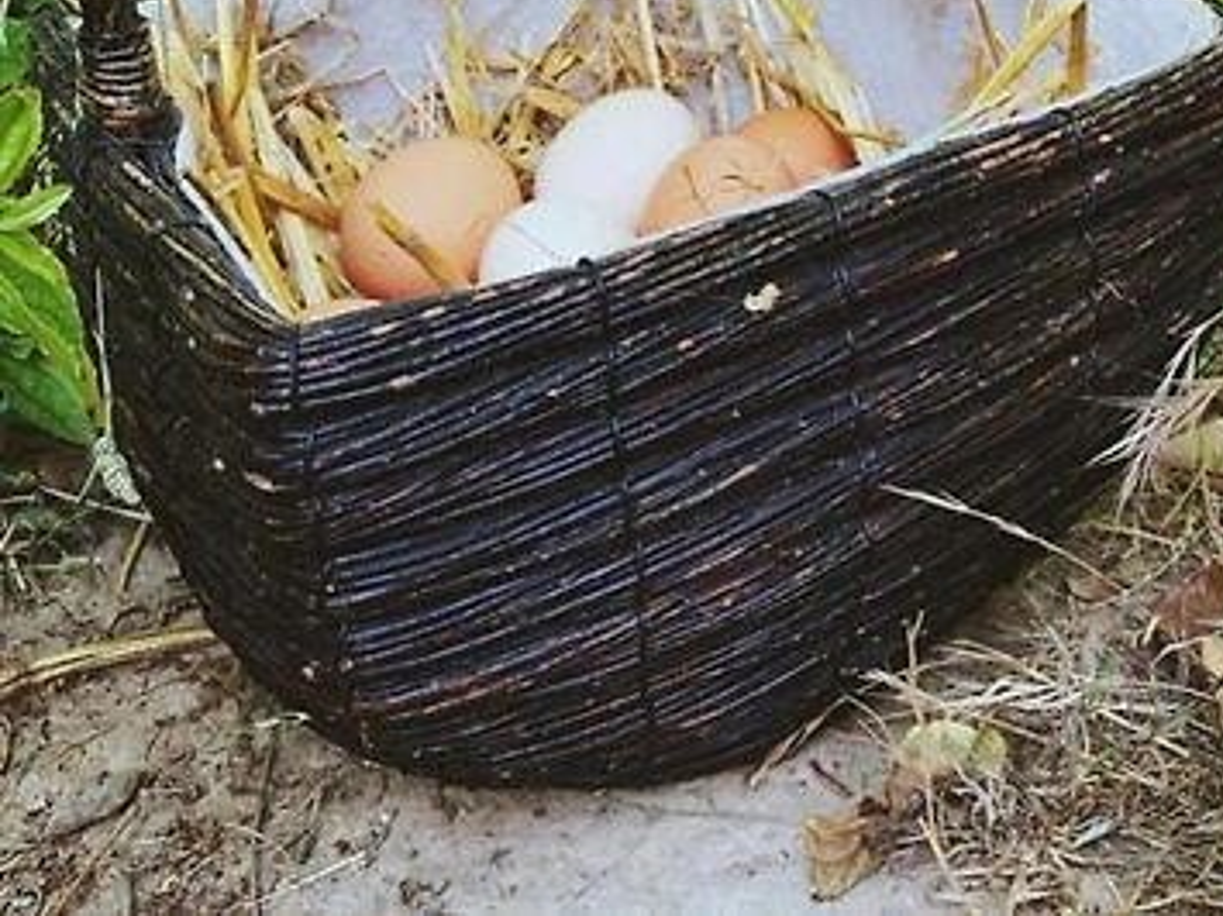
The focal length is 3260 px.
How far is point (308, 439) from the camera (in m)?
0.783
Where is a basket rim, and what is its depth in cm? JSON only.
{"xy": [704, 232], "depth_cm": 81.5}
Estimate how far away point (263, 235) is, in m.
0.958
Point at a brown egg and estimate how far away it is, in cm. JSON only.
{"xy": [432, 211], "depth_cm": 97.1}
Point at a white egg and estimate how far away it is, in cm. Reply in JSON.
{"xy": [618, 153], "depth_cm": 100.7}
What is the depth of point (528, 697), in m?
0.834
